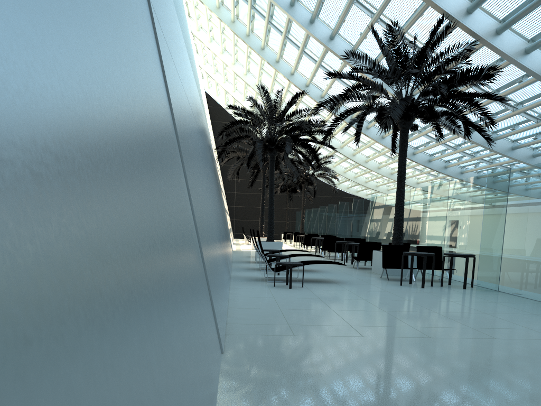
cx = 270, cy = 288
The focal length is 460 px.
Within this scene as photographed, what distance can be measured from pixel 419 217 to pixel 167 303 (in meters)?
13.8

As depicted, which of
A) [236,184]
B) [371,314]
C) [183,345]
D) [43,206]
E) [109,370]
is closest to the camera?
[43,206]

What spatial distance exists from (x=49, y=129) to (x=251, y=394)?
2687mm

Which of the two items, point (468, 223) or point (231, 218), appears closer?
point (468, 223)

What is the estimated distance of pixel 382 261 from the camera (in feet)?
39.6

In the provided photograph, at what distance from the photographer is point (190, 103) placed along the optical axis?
8.15 m

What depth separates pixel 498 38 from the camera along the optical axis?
12243mm

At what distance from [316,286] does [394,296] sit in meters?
1.80

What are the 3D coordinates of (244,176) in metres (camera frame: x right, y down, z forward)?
(-2.41, -10.30, 42.39)

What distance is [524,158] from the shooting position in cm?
1892

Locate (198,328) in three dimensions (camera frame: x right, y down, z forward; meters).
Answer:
(-0.48, 0.26, 3.10)

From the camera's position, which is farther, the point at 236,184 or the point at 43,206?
the point at 236,184

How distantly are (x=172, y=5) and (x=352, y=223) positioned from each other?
1403cm

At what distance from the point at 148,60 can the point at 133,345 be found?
2561 millimetres

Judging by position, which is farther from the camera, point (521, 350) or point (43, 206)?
point (521, 350)

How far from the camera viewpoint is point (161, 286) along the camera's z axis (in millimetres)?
2053

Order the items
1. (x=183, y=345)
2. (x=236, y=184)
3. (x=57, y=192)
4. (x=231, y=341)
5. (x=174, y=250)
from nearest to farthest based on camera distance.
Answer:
1. (x=57, y=192)
2. (x=183, y=345)
3. (x=174, y=250)
4. (x=231, y=341)
5. (x=236, y=184)

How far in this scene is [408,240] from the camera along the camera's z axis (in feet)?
51.1

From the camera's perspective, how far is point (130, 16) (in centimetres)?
274

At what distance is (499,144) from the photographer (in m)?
18.8

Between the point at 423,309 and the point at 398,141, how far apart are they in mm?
19294

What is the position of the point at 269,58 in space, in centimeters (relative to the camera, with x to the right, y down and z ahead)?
(-4, -1169, 2338)

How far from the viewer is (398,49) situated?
11913 mm
